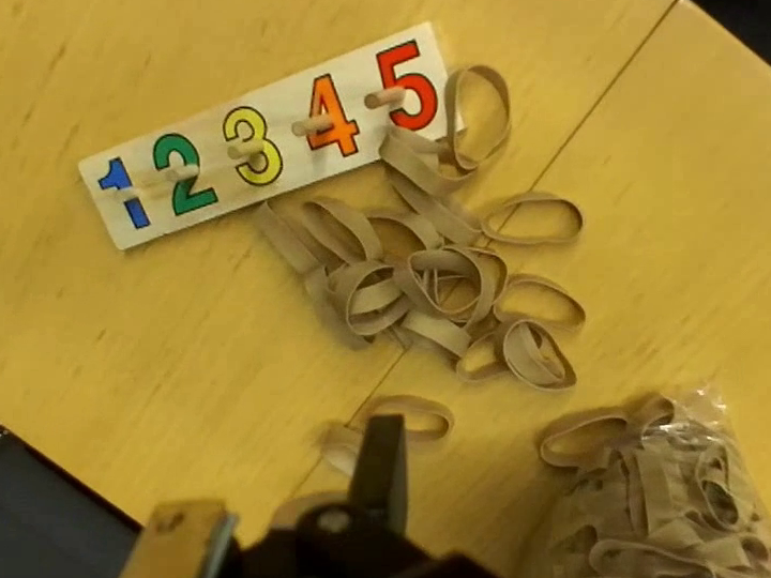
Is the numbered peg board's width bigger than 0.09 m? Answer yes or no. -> No
